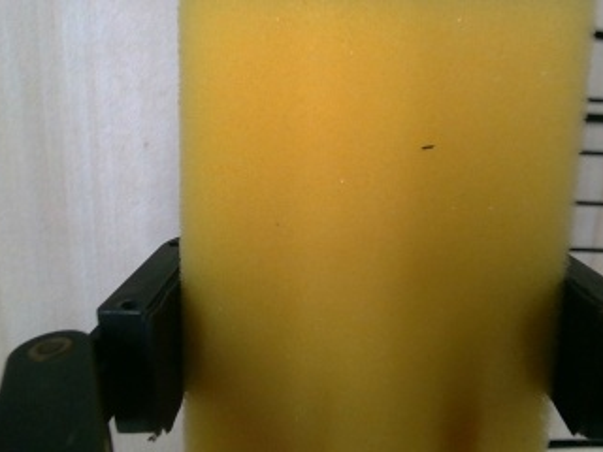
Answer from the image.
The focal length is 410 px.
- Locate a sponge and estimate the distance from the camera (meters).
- (375, 226), 0.059 m
